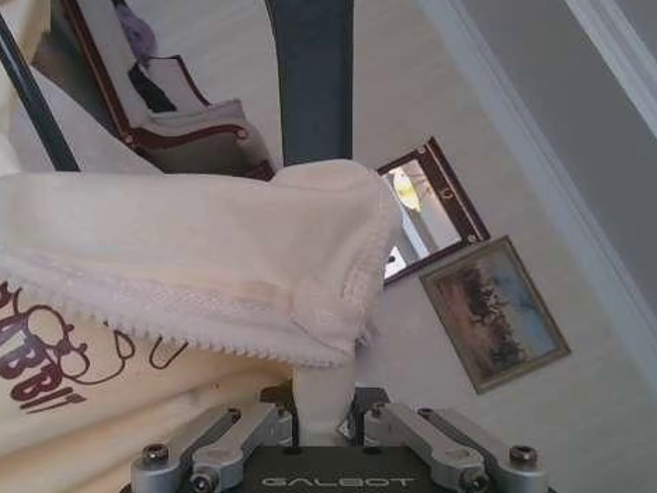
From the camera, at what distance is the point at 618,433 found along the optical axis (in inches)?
129.98

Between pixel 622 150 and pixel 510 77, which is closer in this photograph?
pixel 622 150

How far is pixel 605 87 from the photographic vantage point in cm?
280.2

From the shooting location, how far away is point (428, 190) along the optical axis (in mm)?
3615

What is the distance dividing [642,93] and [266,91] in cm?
227.0

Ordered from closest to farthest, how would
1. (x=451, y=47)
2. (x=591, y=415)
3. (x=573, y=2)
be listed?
(x=573, y=2), (x=591, y=415), (x=451, y=47)

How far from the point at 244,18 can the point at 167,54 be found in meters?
0.616

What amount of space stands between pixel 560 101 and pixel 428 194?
912 mm

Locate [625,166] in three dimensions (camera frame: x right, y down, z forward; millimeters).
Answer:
(1532, -411, 2952)

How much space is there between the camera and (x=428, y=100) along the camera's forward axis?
12.431 ft

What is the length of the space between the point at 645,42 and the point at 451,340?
1856 millimetres

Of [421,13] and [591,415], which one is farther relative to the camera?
[421,13]

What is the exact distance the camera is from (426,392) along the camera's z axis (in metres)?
3.423

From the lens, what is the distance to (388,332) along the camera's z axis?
3510 mm

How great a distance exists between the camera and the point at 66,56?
349.0 cm

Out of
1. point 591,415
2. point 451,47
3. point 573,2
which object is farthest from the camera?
point 451,47

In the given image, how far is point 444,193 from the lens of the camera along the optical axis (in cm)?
358.9

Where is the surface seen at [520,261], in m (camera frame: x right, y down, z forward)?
(1.200, 0.101, 3.531)

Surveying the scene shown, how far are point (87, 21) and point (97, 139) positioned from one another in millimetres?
2642

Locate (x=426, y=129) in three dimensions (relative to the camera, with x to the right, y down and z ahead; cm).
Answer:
(64.5, -77.3, 375.1)

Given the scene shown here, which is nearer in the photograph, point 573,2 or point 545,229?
point 573,2

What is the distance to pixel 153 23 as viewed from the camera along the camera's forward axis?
4060mm

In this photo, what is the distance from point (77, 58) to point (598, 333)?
3832 millimetres
